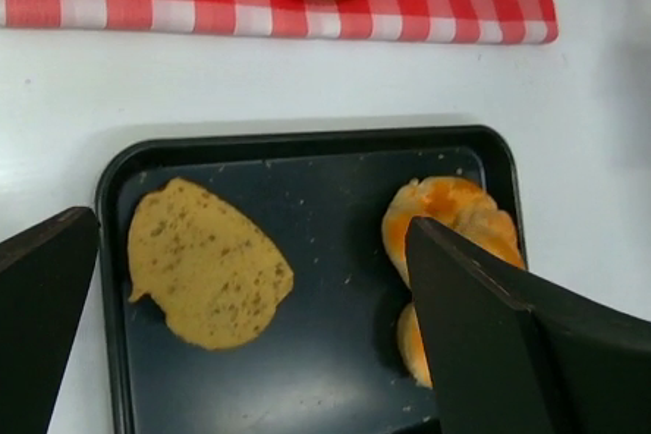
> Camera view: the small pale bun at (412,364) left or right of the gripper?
right
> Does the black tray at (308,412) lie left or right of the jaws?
right
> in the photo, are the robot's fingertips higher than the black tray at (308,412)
yep
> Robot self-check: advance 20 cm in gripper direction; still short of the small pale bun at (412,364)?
nope
